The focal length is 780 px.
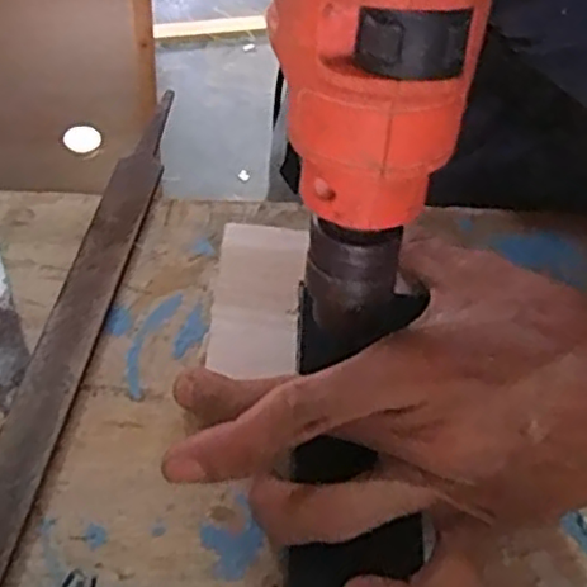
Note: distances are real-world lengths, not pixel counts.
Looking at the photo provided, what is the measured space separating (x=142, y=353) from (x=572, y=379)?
170 millimetres

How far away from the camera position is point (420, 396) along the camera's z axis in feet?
0.871

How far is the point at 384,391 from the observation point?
0.264 meters

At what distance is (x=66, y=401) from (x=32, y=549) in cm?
5.5

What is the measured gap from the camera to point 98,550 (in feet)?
0.953

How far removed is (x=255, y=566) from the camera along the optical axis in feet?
0.961

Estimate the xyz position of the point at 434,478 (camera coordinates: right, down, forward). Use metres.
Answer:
(0.045, 0.059, 0.271)

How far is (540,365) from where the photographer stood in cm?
27.3

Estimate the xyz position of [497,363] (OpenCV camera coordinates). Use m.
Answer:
(0.067, 0.022, 0.270)

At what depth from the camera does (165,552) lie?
29.2 cm

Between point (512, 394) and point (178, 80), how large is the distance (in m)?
1.497

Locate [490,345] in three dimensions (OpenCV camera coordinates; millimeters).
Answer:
(65, 16, 272)

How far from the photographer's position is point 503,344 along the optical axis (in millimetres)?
274

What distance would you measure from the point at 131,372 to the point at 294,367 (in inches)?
2.70

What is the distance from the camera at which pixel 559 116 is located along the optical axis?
352mm

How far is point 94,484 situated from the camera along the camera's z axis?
0.303 meters

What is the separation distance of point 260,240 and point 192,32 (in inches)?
58.55
